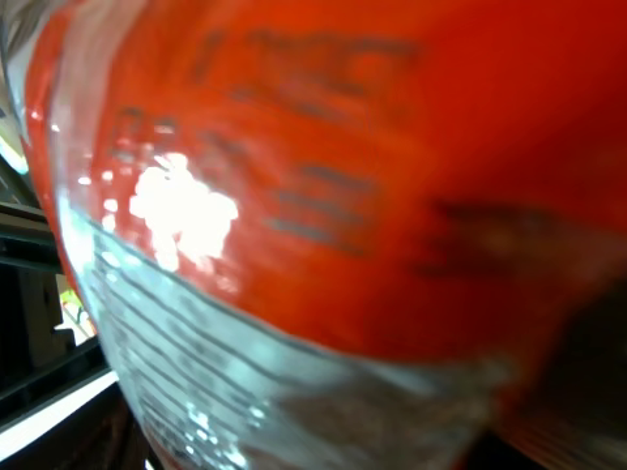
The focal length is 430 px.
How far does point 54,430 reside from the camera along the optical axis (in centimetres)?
6.1

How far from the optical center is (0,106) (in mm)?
306

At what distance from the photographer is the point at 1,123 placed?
1.023 ft

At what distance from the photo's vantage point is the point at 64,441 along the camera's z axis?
59 millimetres

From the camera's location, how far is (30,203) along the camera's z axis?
0.496 m

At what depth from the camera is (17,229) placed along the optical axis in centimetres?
9.5

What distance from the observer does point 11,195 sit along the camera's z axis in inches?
19.10

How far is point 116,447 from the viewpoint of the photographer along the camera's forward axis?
72 millimetres

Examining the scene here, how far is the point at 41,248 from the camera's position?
9.8cm
